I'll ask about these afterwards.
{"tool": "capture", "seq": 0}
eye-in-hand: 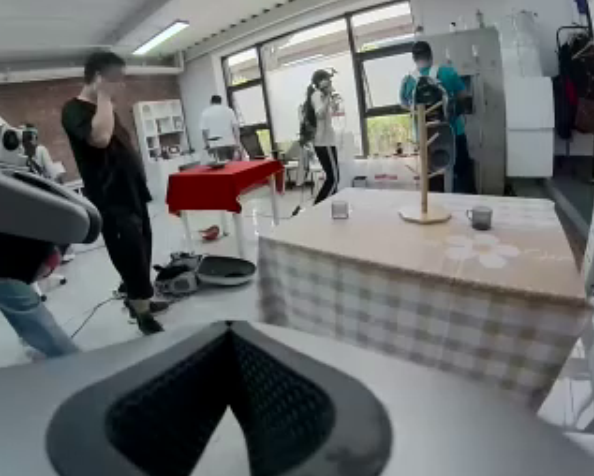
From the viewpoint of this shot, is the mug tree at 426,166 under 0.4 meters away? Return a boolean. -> False
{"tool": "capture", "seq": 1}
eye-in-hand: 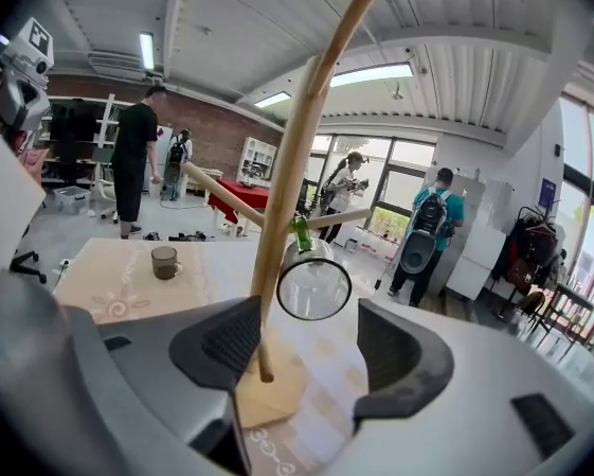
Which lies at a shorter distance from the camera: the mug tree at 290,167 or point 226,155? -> mug tree at 290,167
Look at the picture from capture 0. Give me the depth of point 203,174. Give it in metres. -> 2.04
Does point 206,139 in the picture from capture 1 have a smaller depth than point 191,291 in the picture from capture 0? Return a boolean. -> False
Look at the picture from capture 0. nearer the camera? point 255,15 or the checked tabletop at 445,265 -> checked tabletop at 445,265
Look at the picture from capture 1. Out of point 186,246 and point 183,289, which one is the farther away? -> point 186,246
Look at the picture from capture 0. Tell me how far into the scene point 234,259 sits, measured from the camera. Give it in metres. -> 2.19
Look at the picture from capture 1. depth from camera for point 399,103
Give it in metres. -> 1.90
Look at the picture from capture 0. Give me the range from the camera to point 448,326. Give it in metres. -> 0.60
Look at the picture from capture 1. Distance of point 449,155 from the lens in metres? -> 1.76
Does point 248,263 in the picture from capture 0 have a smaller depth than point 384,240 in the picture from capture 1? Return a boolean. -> True
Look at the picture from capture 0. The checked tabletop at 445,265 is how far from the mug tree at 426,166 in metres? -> 0.34
